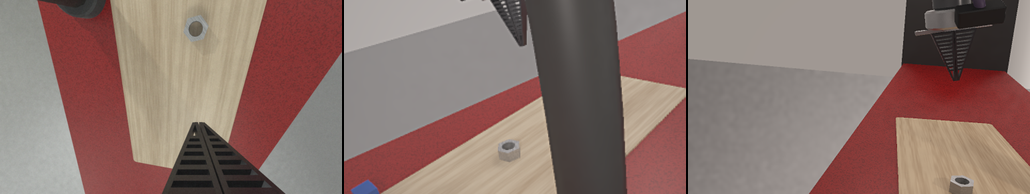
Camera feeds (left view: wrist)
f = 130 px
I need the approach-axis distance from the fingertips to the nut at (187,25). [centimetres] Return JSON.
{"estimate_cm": 13.4}

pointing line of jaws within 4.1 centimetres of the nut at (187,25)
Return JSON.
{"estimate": false}

